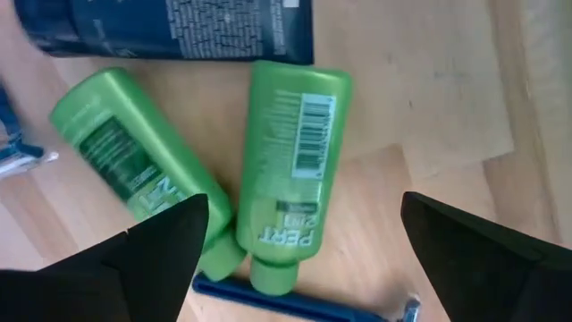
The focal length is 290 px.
sideways move to the dark packet located at [179, 26] = left 5 centimetres
distance, fingertips to the blue-handled razor located at [295, 300] = 7 centimetres
depth to the dark packet located at [179, 26] = 10 centimetres
